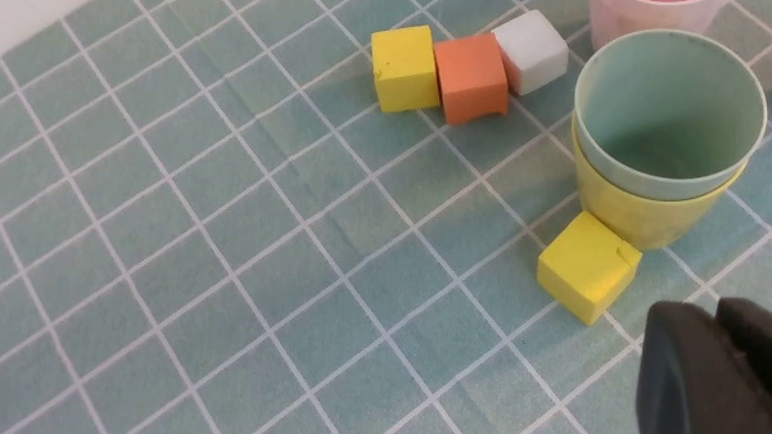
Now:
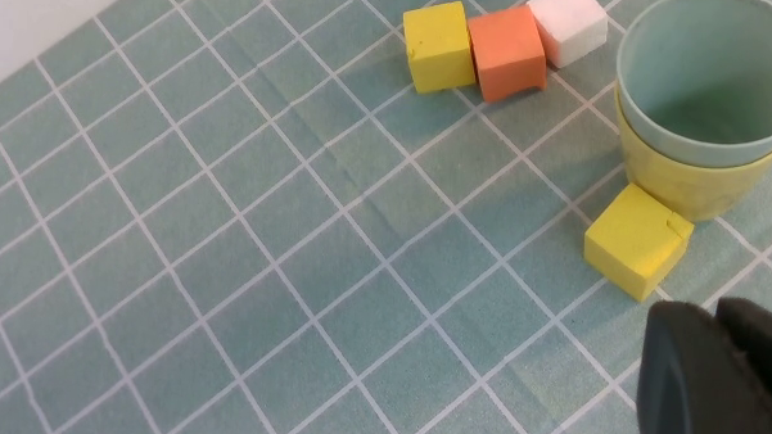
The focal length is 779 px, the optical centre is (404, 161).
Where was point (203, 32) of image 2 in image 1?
[171, 40]
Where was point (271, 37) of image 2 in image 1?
[240, 49]
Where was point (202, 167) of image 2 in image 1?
[163, 175]
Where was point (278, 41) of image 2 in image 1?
[246, 53]
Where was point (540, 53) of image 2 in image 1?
[502, 80]
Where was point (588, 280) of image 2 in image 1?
[540, 303]
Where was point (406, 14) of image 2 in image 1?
[374, 35]
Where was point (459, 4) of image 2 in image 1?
[426, 28]
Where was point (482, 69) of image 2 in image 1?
[446, 93]
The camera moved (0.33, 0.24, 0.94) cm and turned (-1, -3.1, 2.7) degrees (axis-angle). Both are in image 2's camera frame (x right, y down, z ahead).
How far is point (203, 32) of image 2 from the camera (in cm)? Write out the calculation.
Match in image 1: (171, 40)
Lens distortion: small
Without the rotation = (171, 40) rotated by (1, 3.1, -2.7) degrees = (210, 38)
Parallax in x = 210 − 203 = 7 px, too small to triangulate
Depth ≈ 54.0 cm
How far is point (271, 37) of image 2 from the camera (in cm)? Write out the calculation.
Match in image 1: (240, 49)
Lens distortion: small
Without the rotation = (240, 49) rotated by (1, 3.1, -2.7) degrees = (278, 43)
Parallax in x = 278 − 271 = 7 px, too small to triangulate
Depth ≈ 52.7 cm
